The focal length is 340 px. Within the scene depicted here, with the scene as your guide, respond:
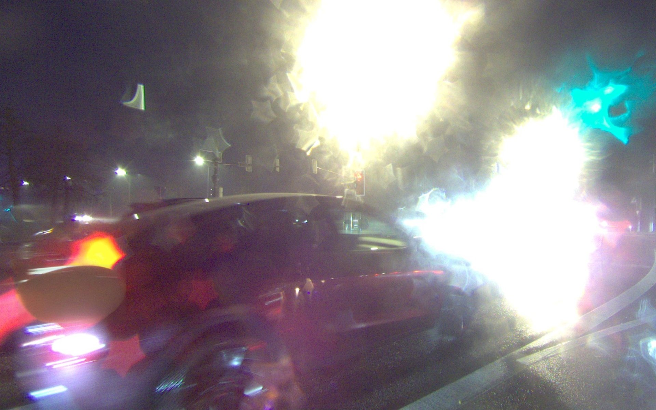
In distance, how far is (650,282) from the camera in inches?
273

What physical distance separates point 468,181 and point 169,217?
46299mm

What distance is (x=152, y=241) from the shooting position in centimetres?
218

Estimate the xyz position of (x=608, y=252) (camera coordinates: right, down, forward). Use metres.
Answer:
(9.80, 1.52, 11.87)

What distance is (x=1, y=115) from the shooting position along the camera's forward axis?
24.2m

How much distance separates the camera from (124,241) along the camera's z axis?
2032 millimetres

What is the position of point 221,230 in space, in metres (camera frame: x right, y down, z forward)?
(-0.74, 0.15, 2.28)

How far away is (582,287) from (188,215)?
40.3 ft

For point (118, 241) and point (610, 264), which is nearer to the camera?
point (118, 241)

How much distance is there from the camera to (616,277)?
747cm

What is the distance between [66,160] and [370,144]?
103 feet

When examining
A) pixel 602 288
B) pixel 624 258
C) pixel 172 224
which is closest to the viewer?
pixel 172 224

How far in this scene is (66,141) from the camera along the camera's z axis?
3229 centimetres

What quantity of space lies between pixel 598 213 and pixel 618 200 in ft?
162

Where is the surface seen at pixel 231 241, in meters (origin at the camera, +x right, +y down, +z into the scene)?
(-1.12, 0.37, 3.81)

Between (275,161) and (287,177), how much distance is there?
2396 cm

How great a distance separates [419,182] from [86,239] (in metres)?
48.8

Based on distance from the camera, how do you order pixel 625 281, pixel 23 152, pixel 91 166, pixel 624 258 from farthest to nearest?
pixel 91 166 > pixel 23 152 > pixel 624 258 > pixel 625 281

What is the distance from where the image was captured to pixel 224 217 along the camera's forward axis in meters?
2.38

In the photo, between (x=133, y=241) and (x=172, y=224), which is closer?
(x=133, y=241)

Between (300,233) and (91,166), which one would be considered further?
(91,166)

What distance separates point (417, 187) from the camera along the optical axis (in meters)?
48.6

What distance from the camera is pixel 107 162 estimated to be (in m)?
33.7
